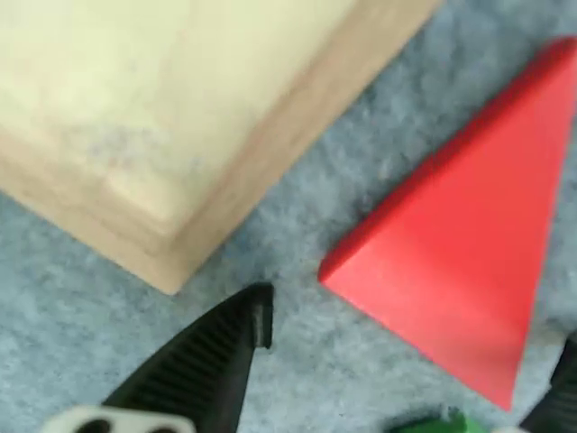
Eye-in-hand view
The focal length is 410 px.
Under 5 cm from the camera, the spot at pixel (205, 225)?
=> Nope.
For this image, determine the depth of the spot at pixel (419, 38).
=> Approx. 7.3 cm.
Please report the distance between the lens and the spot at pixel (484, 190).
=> Approx. 7.8 cm.
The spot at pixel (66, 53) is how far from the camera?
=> Approx. 8.2 cm.
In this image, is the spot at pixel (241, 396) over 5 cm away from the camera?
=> Yep.
